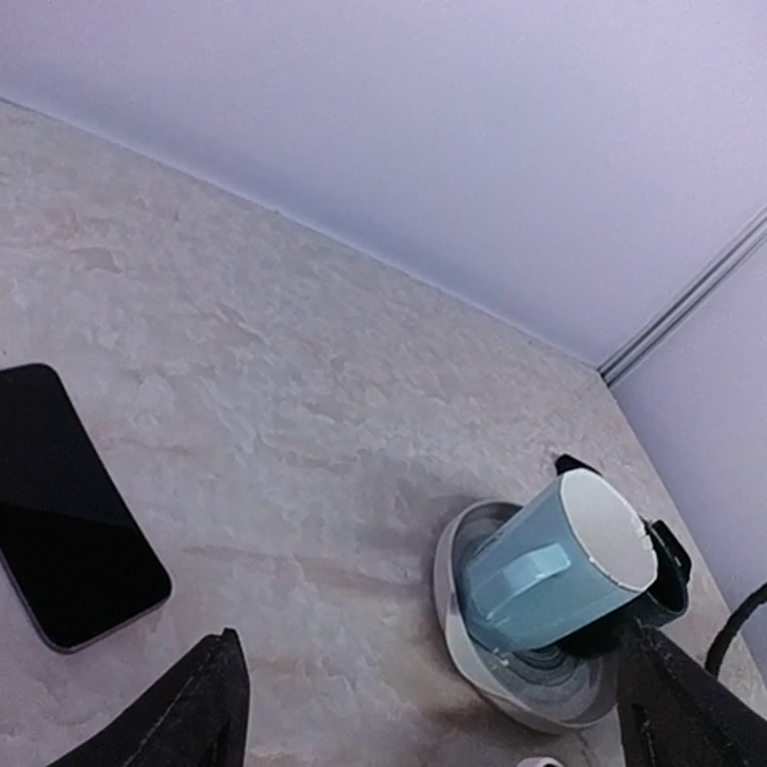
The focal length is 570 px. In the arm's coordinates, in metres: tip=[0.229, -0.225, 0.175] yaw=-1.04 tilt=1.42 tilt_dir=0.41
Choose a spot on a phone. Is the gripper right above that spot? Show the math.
Phone: pixel (82, 566)
Spot straight below the gripper: below the image
Error right in the image ≈ -0.062 m
Error up in the image ≈ 0.076 m
Image right, in the arm's axes = (cos(yaw), sin(yaw)) = (cos(-1.04), sin(-1.04)) = (0.506, -0.862)
Image up, in the arm's axes = (-sin(yaw), cos(yaw)) = (0.862, 0.506)
Move = error right * image right + error up * image up = -0.062 * (0.506, -0.862) + 0.076 * (0.862, 0.506) = (0.034, 0.092) m
Goal = tip + move = (0.229, -0.225) + (0.034, 0.092) = (0.263, -0.133) m
Distance to move = sqrt(0.034^2 + 0.092^2) = 0.098 m
Lined up (within 0.02 m)? 0.098 >= 0.02, so no
